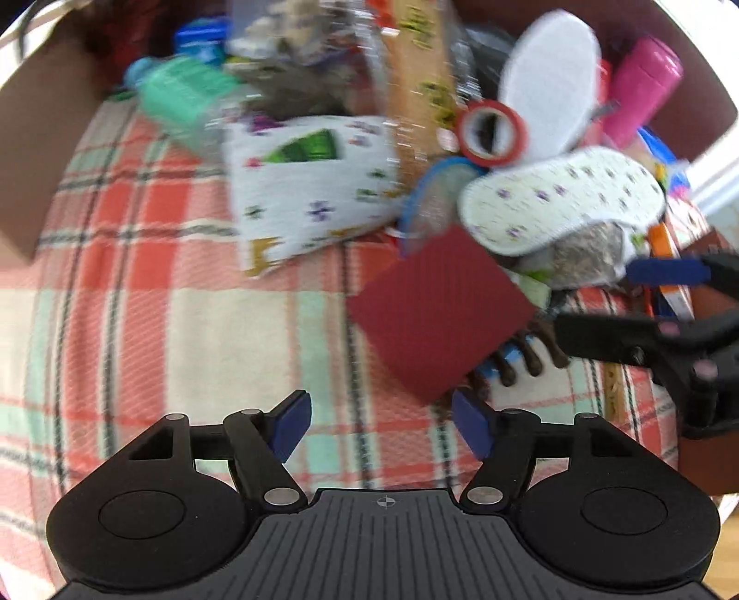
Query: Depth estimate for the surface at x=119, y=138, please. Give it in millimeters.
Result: 198 mm
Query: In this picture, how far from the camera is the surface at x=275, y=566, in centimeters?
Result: 4.1 cm
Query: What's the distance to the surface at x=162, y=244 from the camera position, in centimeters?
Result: 18.7 cm
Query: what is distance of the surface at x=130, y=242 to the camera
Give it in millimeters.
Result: 181 mm
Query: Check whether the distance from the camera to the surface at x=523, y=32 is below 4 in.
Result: No
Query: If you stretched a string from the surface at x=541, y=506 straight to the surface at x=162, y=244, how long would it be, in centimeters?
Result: 23.2 cm
